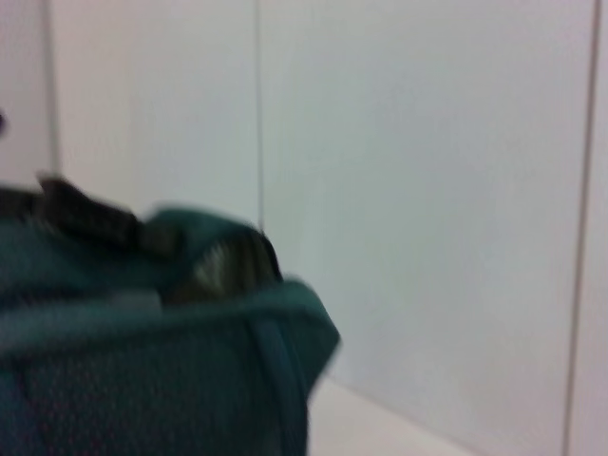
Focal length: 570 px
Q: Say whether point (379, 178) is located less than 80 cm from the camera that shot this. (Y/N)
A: Y.
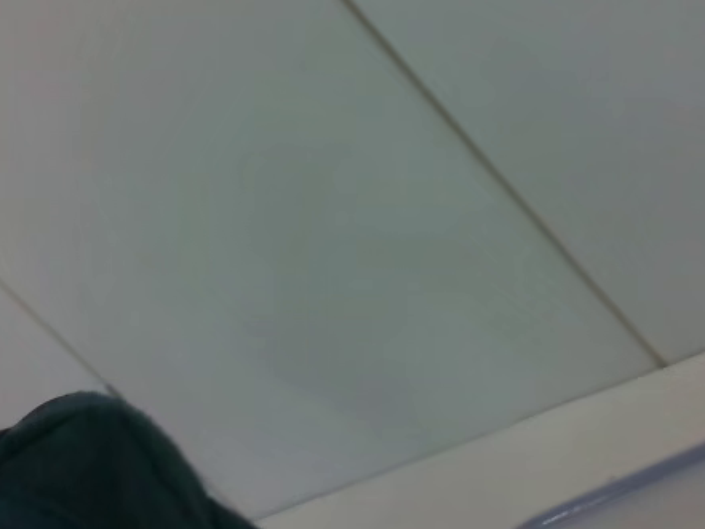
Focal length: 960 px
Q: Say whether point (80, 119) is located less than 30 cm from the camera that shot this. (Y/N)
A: N.
